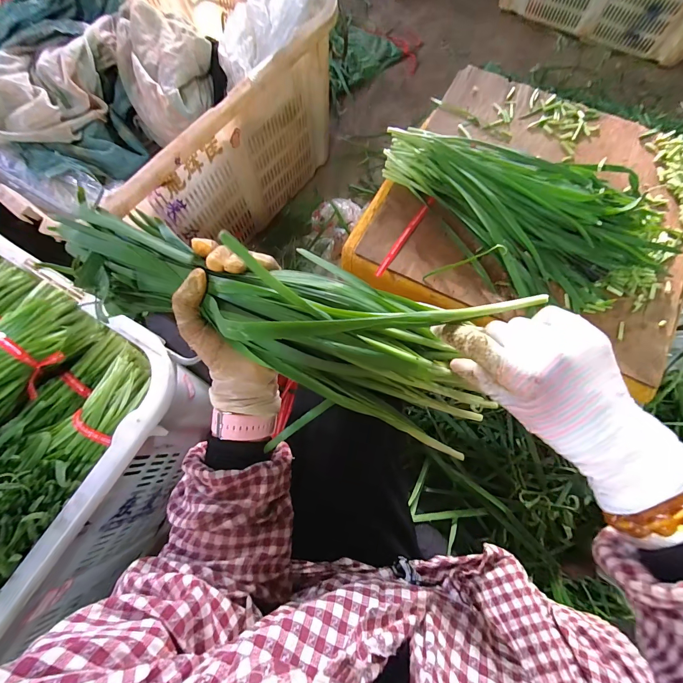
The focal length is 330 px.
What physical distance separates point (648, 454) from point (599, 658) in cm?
25.8

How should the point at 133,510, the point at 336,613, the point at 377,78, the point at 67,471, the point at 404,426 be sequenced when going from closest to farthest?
the point at 336,613, the point at 404,426, the point at 67,471, the point at 133,510, the point at 377,78

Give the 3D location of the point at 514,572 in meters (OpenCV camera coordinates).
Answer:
(0.185, 0.246, 0.352)

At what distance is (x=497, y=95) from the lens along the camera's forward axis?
24.44 inches

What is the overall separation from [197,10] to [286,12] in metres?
0.42

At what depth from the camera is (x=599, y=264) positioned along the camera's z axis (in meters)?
0.49

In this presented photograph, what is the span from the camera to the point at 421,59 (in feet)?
3.38

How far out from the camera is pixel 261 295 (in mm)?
268

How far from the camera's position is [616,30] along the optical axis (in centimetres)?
96.8

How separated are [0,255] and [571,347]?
67.1 cm

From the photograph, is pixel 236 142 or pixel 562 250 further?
pixel 236 142

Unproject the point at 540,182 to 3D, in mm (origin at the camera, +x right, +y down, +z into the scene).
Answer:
(305, -243, 505)

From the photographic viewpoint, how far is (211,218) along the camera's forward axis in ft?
2.24

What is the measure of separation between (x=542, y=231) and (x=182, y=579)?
0.59 m

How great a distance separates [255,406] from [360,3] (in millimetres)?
1464

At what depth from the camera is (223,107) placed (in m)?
0.52

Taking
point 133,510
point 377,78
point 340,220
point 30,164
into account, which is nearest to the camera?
point 133,510

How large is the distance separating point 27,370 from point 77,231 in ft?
0.77

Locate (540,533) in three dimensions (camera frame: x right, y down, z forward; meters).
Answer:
(0.318, 0.306, 0.527)

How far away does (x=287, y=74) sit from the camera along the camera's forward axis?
60.2 cm

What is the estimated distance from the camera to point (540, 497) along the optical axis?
0.52 meters

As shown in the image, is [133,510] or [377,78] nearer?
[133,510]

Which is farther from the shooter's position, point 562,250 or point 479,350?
point 562,250
